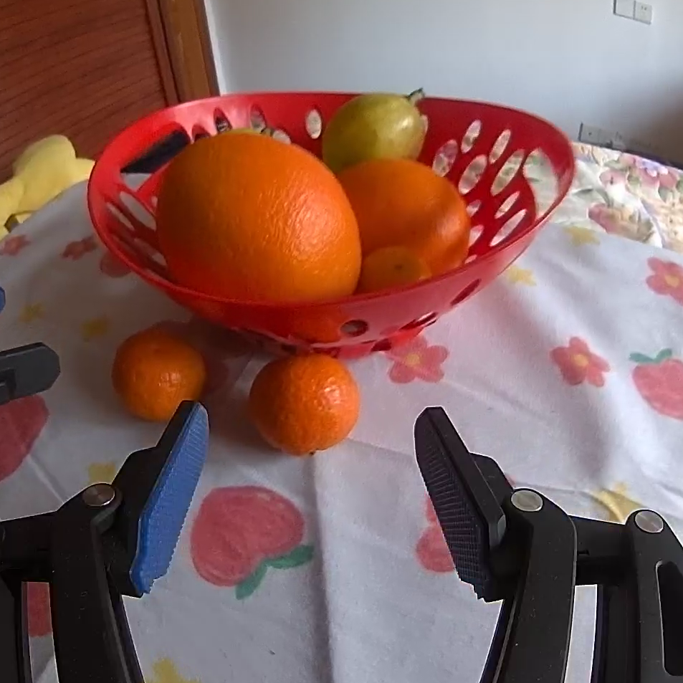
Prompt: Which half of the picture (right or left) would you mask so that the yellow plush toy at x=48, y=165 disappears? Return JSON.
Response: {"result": "left"}

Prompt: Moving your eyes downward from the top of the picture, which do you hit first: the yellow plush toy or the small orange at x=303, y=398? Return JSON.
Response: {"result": "the yellow plush toy"}

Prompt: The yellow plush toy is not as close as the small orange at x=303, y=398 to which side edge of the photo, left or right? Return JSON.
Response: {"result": "right"}

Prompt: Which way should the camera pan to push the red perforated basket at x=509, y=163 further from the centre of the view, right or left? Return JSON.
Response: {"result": "left"}

